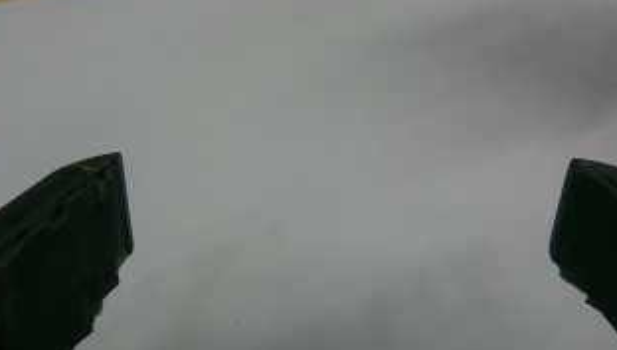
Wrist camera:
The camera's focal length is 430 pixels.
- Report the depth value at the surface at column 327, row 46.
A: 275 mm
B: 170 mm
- A: 275 mm
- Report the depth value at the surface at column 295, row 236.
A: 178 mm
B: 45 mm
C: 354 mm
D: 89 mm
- A: 178 mm
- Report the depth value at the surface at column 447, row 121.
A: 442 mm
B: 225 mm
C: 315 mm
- B: 225 mm
